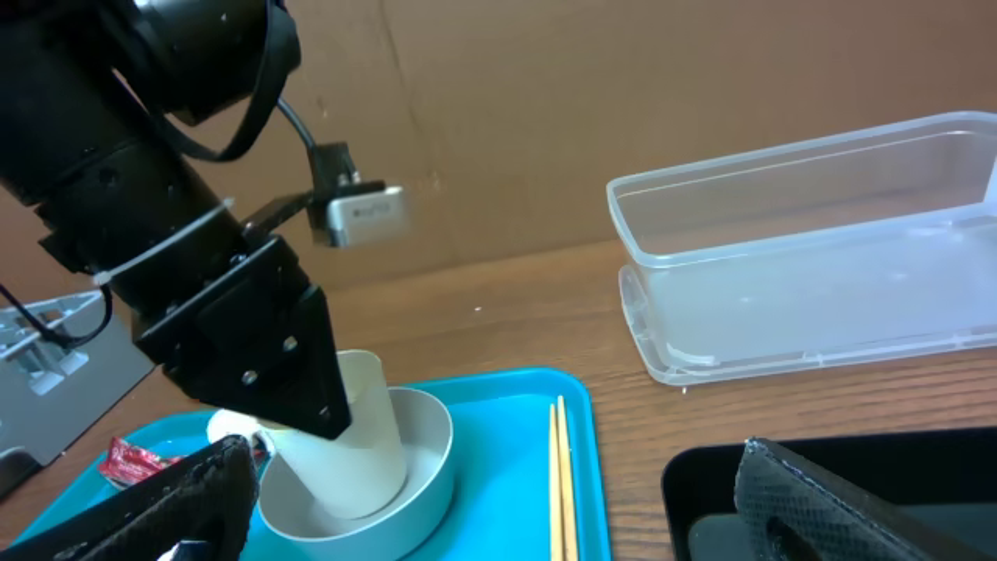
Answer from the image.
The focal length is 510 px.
Question: Would a sideways shift to the camera's left take the gripper away from or toward the round white cup?
Answer: toward

Question: Scanning the image from right to left, would you reach the round white cup after or before the gripper?
Answer: after

